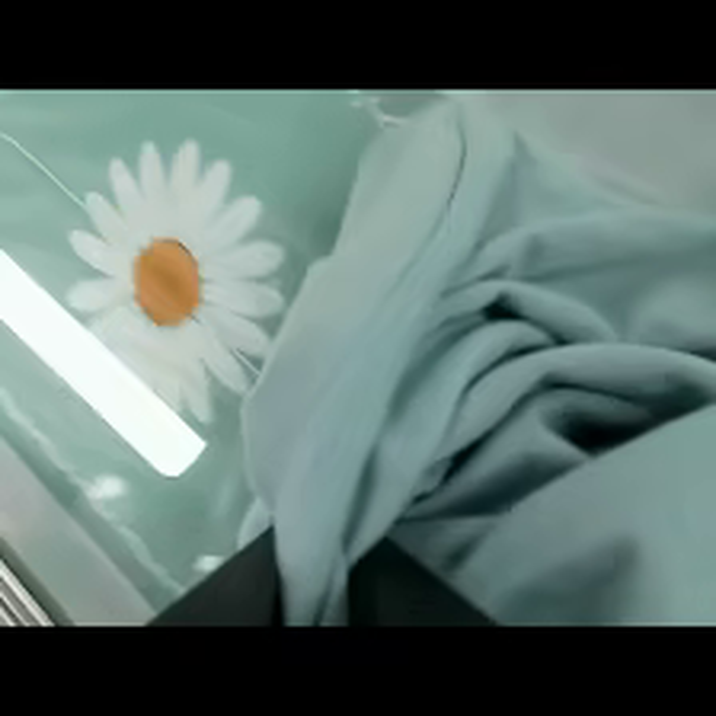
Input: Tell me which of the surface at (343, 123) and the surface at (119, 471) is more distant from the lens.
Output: surface at (119, 471)
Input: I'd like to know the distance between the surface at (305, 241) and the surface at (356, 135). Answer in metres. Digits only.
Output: 0.047
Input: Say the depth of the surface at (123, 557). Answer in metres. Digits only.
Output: 0.385
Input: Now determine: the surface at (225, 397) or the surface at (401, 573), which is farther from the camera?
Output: surface at (225, 397)
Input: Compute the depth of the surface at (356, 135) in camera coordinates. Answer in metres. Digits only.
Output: 0.291
